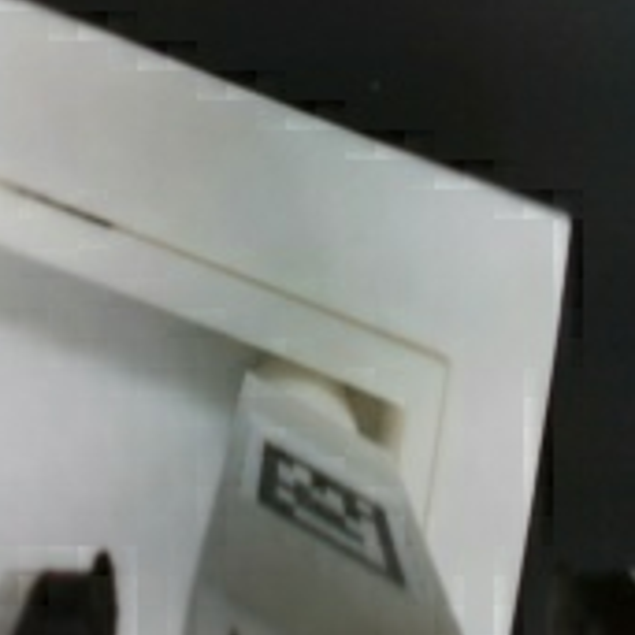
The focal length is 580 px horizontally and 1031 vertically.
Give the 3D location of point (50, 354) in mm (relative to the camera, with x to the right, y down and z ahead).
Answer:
(-65, 5, 141)

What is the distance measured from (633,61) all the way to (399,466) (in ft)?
0.27

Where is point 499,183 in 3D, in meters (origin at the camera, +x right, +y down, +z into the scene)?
(0.045, -0.018, 0.146)

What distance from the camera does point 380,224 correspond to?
118 millimetres

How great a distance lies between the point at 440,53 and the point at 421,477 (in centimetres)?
5.9

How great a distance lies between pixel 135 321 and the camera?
0.14 m

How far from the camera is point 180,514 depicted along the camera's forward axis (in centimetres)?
14.6

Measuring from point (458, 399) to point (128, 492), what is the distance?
8.1 centimetres

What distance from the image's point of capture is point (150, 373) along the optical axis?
0.14 m

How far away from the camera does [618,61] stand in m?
0.14

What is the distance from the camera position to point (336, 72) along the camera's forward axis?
14.2cm

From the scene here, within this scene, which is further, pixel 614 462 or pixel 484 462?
pixel 614 462

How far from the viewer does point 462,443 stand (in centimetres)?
12.3

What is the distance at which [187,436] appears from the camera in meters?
0.14

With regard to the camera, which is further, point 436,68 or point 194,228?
point 436,68

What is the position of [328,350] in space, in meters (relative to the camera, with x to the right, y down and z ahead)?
(0.002, 0.004, 0.120)

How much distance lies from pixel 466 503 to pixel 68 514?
0.10 m

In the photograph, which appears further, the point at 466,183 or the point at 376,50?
the point at 376,50

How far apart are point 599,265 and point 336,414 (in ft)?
0.24

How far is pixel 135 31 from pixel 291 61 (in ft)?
0.12

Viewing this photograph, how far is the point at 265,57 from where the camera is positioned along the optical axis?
0.461ft
